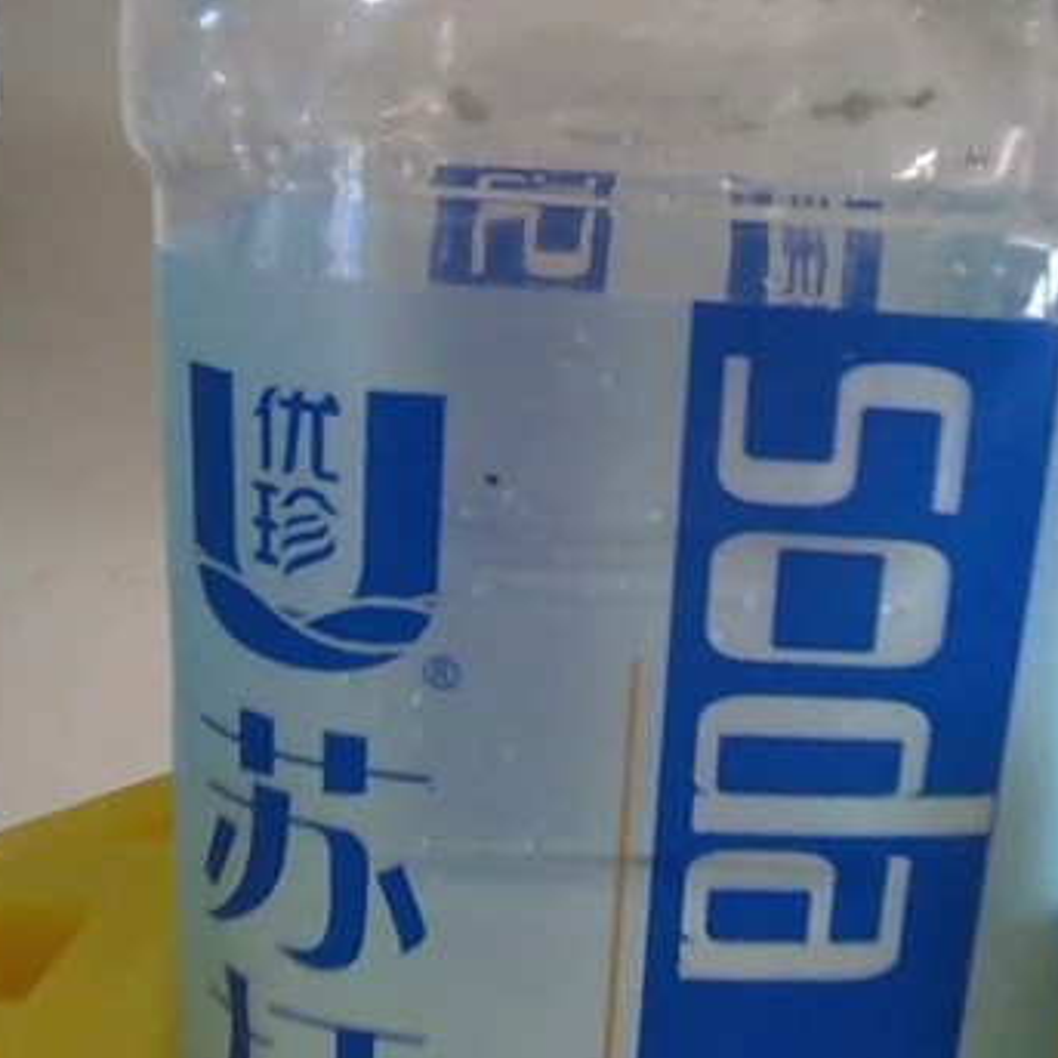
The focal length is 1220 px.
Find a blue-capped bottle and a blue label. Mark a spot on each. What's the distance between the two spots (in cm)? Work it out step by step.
Blue-capped bottle: at (680, 44), depth ≈ 5.7 cm
Blue label: at (865, 451), depth ≈ 5.4 cm
Offset across the image ≈ 2.1 cm
Depth offset = 5.7 − 5.4 = 0.3 cm
Distance = √(offset across the image² + depth offset²) = √(2.1² + 0.3²) = 2.1 cm
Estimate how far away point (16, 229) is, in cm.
41.1
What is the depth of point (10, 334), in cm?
39.4
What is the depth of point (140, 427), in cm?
39.3
